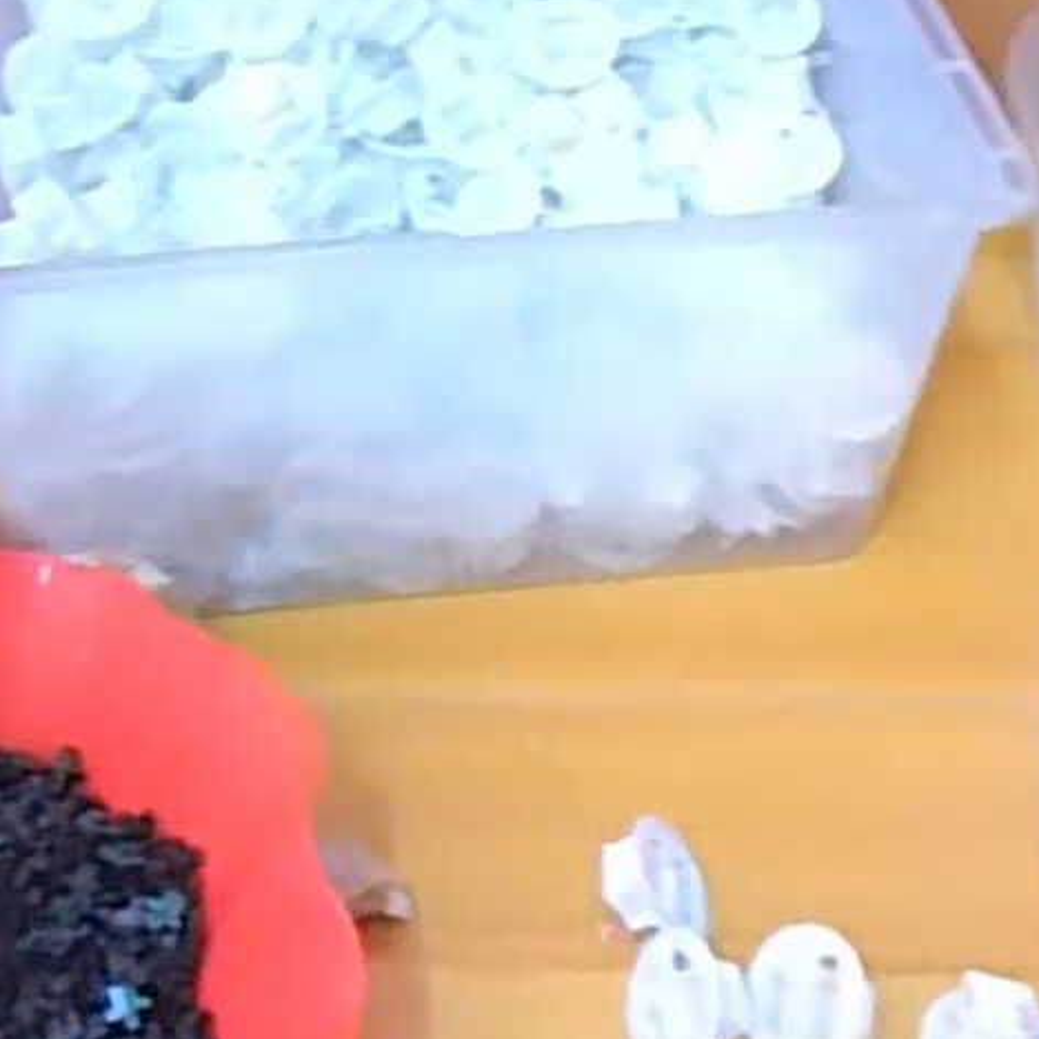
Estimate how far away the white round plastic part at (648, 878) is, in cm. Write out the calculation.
Opposite edges: (650, 816), (650, 934)
Actual size ≈ 3.0 cm
Size in the image = 934 - 816 = 118 px
Focal length ≈ 1780 px
Distance = focal length · actual size / size in the image = 1780 · 3.0 / 118 = 45.3 cm
